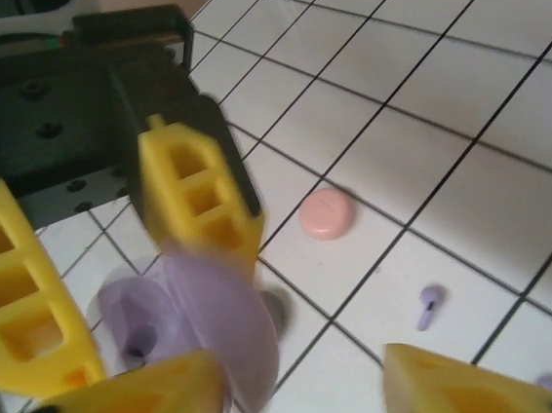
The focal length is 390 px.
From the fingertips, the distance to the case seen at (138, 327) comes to 0.04 metres.
